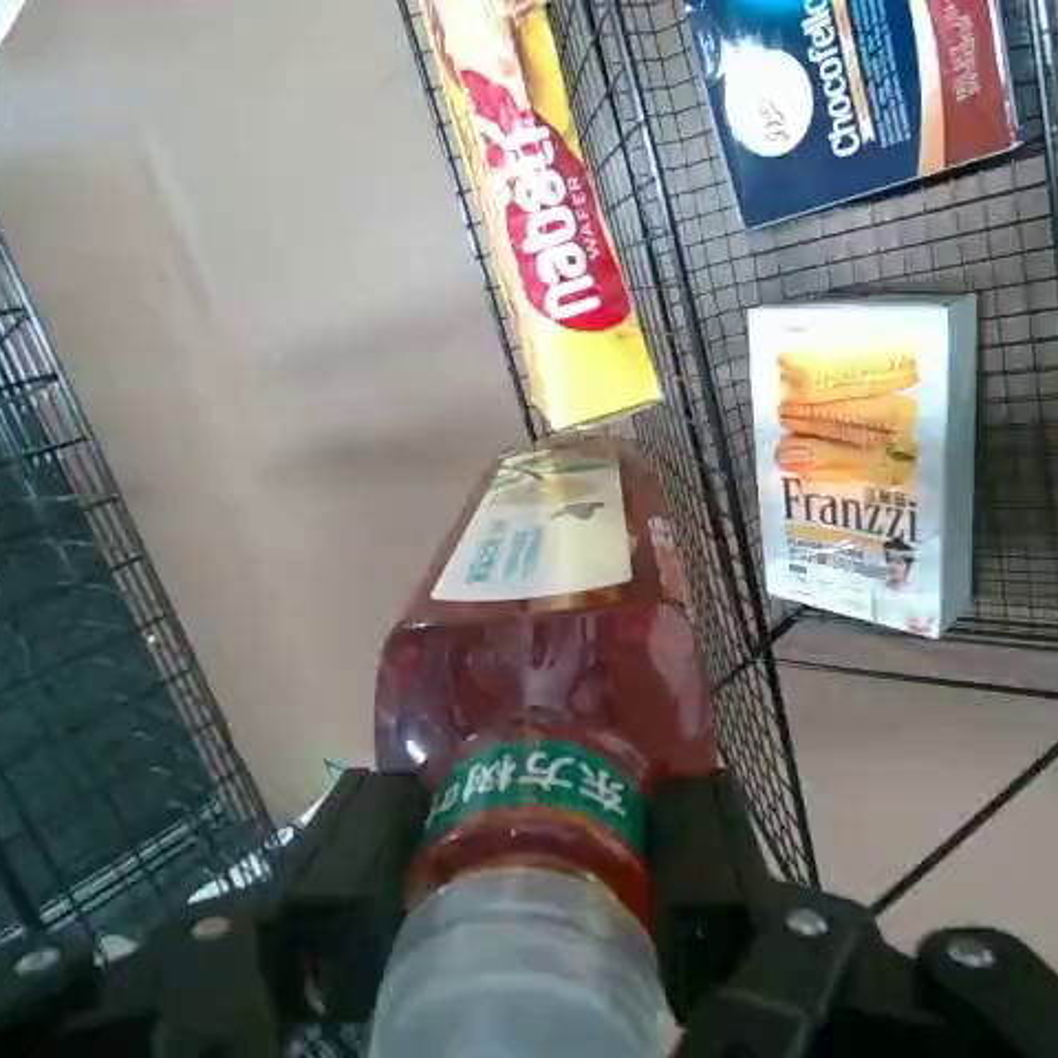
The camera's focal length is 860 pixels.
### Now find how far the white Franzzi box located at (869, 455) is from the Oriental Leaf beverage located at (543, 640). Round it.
about 0.29 metres

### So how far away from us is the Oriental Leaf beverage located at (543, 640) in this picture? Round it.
about 0.15 metres

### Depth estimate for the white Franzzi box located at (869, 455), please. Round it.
about 0.39 metres

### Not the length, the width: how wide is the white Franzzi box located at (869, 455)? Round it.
about 0.10 metres

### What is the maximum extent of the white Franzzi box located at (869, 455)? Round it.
about 0.16 metres

